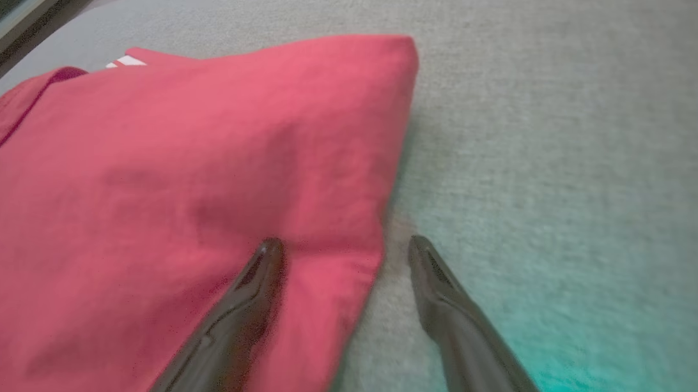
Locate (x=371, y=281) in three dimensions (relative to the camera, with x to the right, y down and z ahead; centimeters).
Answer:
(0.7, 2.5, 9.0)

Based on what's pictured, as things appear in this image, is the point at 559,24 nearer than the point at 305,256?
No

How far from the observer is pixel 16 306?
0.091 meters

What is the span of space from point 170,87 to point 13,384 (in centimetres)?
10.9

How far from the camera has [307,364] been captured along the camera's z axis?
0.254 ft

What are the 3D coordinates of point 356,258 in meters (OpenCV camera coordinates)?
(0.002, 0.019, 0.093)

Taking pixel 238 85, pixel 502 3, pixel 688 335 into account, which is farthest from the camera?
pixel 502 3

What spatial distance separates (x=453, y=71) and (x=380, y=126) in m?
0.052

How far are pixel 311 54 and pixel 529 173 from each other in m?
0.078

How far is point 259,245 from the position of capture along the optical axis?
0.098 metres

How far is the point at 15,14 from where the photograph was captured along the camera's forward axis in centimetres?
152.8

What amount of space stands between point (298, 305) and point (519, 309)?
0.059 metres

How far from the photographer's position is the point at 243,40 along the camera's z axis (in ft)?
0.628

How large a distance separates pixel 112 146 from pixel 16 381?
7.7 centimetres

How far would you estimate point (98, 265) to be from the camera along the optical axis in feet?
0.295

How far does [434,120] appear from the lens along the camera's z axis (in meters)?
0.117

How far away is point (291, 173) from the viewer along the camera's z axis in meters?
0.095

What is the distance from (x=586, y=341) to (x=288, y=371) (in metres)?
0.073

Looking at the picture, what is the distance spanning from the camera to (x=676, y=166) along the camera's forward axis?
8.6 cm

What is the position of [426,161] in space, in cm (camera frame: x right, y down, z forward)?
(2.6, -1.2, 10.9)

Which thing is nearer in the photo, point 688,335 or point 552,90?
point 688,335

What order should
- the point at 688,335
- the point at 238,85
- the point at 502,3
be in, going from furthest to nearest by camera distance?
the point at 502,3 > the point at 238,85 > the point at 688,335

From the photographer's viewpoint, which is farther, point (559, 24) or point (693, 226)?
point (559, 24)
